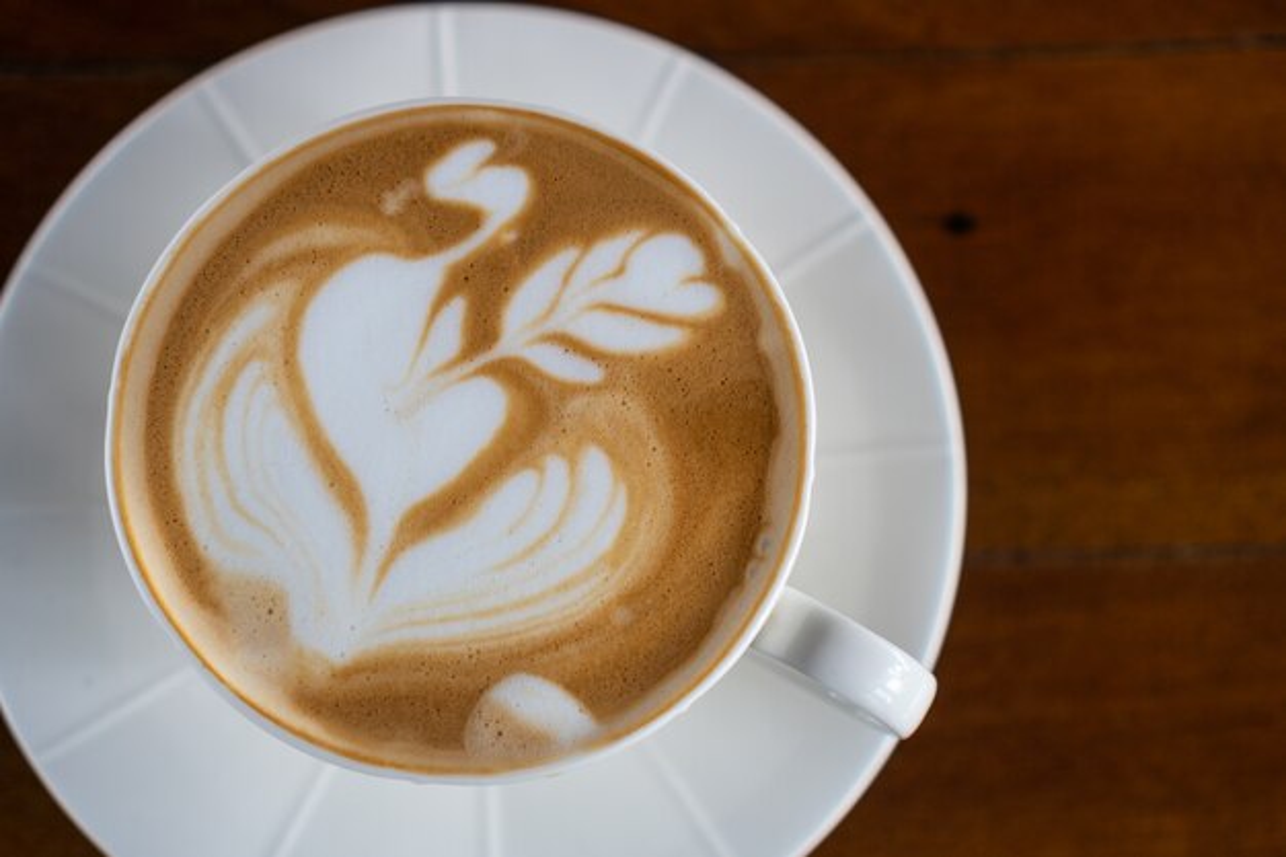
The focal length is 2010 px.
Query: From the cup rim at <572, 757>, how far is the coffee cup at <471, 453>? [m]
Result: 0.045 metres
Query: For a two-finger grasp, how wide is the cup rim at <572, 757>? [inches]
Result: 3.8 inches
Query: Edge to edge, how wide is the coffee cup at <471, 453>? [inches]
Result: 3.8 inches
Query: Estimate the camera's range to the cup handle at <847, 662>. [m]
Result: 0.272 metres
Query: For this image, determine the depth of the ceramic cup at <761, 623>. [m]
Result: 0.277 metres
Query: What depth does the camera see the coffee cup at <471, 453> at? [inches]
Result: 11.1 inches
